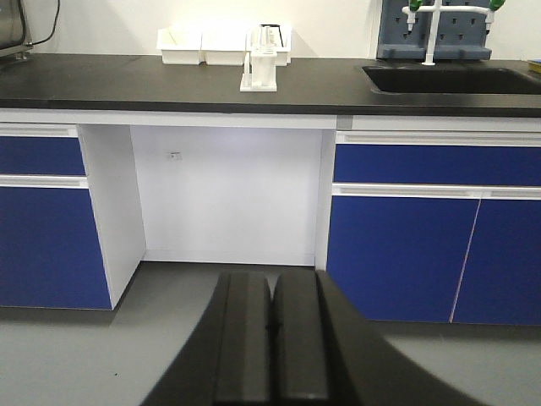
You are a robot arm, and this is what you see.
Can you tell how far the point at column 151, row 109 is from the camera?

approx. 1025 millimeters

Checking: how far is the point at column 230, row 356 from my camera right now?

approx. 78 millimeters

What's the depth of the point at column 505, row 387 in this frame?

approx. 1133 millimeters

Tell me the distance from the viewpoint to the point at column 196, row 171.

approx. 1505 millimeters

